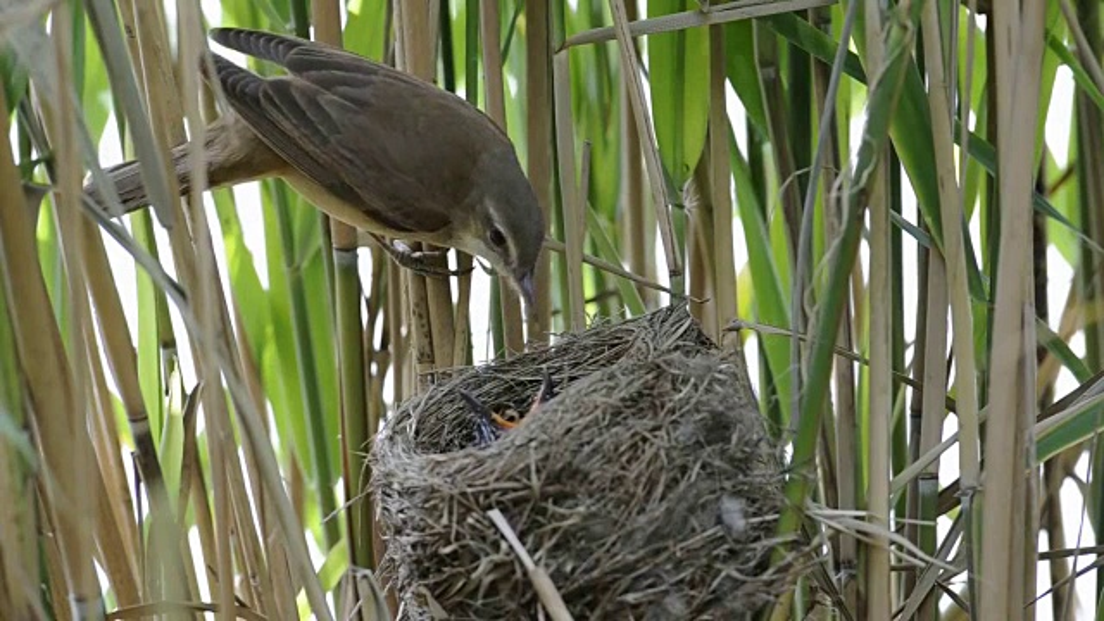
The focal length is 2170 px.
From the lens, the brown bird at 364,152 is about 70.4cm away.
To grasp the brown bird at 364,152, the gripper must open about 5.0cm.
